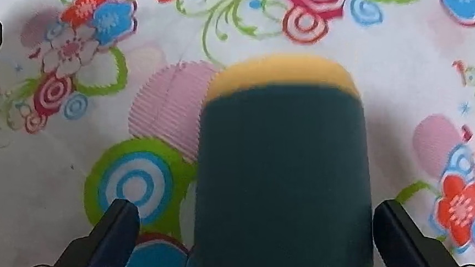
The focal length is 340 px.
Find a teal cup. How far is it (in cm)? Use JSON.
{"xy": [285, 223], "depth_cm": 9.3}
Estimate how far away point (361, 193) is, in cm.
10.7
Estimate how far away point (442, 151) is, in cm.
16.7
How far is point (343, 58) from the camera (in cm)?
19.5
